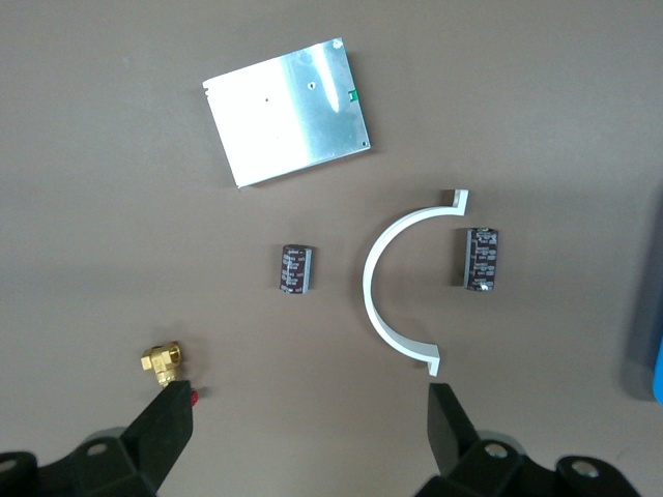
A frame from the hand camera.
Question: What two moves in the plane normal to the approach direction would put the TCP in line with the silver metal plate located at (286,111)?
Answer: left: 1.3 inches / up: 6.8 inches

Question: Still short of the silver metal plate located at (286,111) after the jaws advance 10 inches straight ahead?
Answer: no

